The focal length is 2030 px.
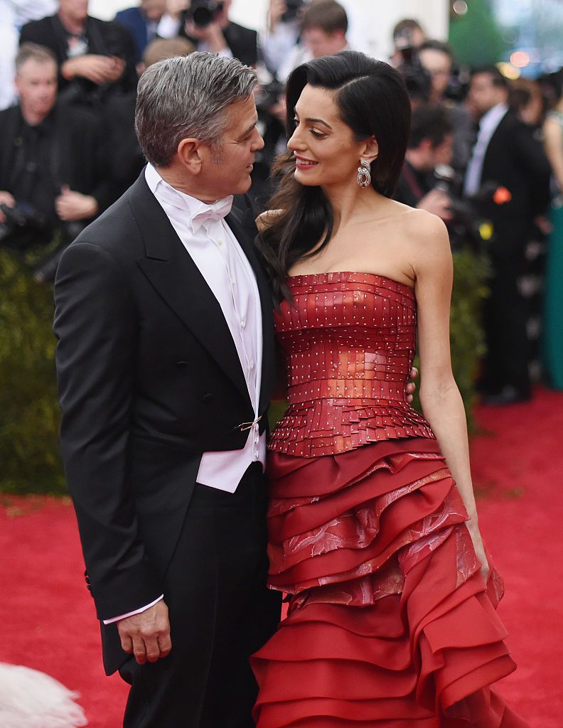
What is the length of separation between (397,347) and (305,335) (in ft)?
0.72

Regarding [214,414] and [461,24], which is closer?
[214,414]

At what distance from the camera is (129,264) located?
3.96m

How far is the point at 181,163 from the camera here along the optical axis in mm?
4137

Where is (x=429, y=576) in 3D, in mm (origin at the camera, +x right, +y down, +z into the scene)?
(312, 450, 4297)

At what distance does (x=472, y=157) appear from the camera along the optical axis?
44.2 feet

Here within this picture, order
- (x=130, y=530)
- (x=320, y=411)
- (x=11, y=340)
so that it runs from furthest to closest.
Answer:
(x=11, y=340) > (x=320, y=411) > (x=130, y=530)

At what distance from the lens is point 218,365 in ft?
13.6

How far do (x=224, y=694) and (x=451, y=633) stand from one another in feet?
2.55

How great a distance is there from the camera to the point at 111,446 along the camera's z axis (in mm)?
3945

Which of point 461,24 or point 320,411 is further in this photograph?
point 461,24

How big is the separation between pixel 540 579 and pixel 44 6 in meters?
5.80

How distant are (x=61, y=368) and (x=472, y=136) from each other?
32.0ft

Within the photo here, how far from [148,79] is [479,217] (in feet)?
27.4

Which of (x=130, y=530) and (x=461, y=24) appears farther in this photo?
(x=461, y=24)

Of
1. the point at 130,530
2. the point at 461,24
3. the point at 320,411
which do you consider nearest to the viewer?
the point at 130,530

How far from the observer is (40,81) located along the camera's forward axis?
1018cm

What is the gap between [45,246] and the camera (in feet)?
31.8

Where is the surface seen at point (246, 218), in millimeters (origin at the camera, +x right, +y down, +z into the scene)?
(-85, -350, 4902)

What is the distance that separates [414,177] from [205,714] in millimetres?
6322

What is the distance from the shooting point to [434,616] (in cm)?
417

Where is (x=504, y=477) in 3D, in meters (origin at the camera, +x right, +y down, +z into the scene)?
(1.17, 0.60, 10.71)

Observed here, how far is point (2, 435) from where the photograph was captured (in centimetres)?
997
